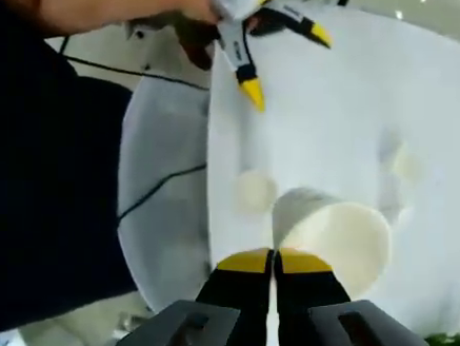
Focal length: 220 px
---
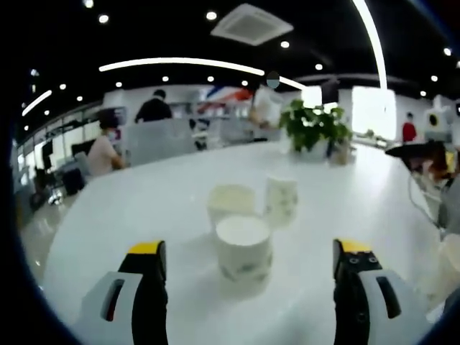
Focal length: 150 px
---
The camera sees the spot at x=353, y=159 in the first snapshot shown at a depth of 43 cm.
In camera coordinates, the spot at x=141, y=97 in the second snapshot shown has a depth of 338 cm.
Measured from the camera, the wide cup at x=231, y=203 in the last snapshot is 20 cm away.
